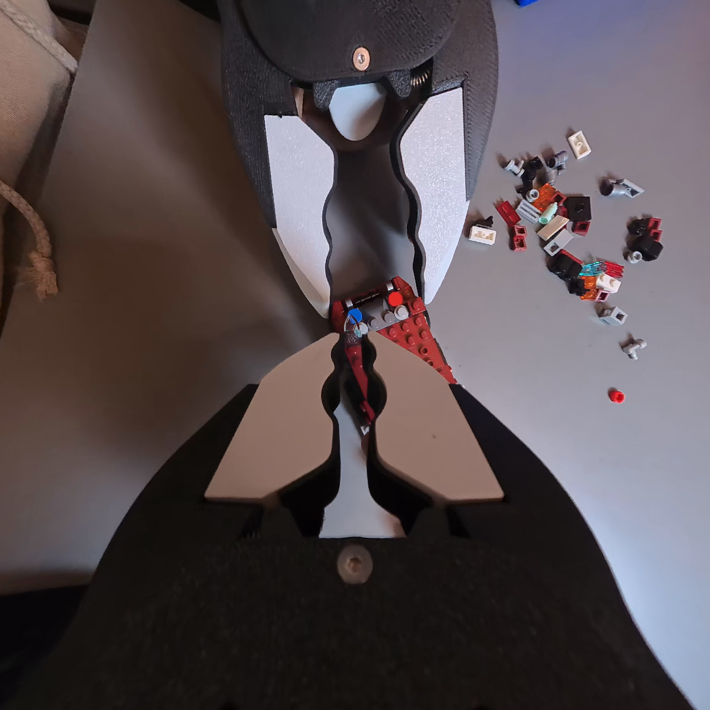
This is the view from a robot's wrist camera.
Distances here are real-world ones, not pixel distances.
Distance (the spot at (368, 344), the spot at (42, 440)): 0.197 metres
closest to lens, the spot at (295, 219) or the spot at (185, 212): The spot at (295, 219)
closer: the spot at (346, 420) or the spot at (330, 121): The spot at (330, 121)
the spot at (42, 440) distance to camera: 0.169 metres
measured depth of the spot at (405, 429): 0.079 metres
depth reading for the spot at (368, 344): 0.118 metres
